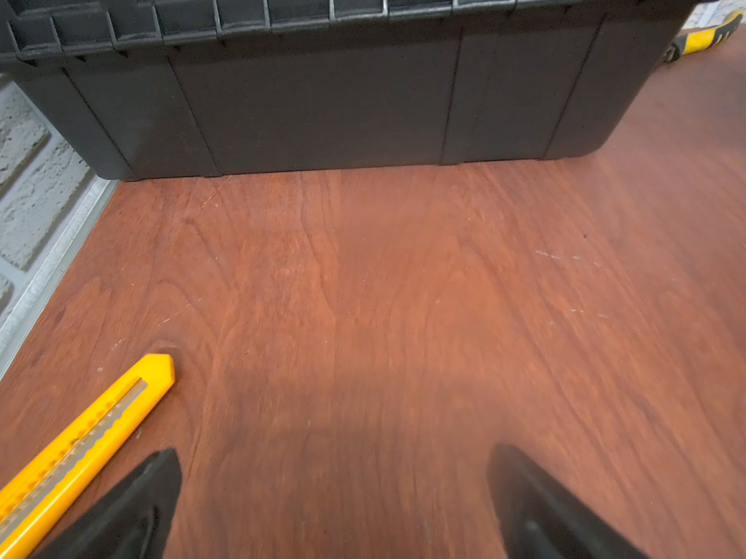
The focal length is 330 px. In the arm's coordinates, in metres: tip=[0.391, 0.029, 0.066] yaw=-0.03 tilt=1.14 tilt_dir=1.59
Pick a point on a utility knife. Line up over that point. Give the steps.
Utility knife: pixel (73, 453)
Spot straight below the gripper: (354, 493)
Error right in the image ≈ -0.131 m
Error up in the image ≈ 0.015 m
Image right, in the arm's axes = (cos(yaw), sin(yaw)) = (cos(-0.03), sin(-0.03)) = (1.000, -0.030)
Image up, in the arm's axes = (-sin(yaw), cos(yaw)) = (0.030, 1.000)
Move = error right × image right + error up × image up = -0.131 × (1.000, -0.030) + 0.015 × (0.030, 1.000) = (-0.131, 0.019) m
Goal = tip + move = (0.391, 0.029) + (-0.131, 0.019) = (0.260, 0.048) m
Length of the move = √((-0.131)² + 0.019²) = 0.132 m
Lined up already (within 0.02 m)? 0.132 ≥ 0.02, so no
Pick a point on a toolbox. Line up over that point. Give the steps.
Toolbox: pixel (305, 93)
Spot straight below the gripper: (354, 493)
Error right in the image ≈ -0.020 m
Error up in the image ≈ 0.196 m
Image right, in the arm's axes = (cos(yaw), sin(yaw)) = (cos(-0.03), sin(-0.03)) = (1.000, -0.030)
Image up, in the arm's axes = (-sin(yaw), cos(yaw)) = (0.030, 1.000)
Move = error right × image right + error up × image up = -0.020 × (1.000, -0.030) + 0.196 × (0.030, 1.000) = (-0.014, 0.197) m
Goal = tip + move = (0.391, 0.029) + (-0.014, 0.197) = (0.377, 0.226) m
Length of the move = √((-0.014)² + 0.197²) = 0.197 m
Lined up already (within 0.02 m)? 0.197 ≥ 0.02, so no
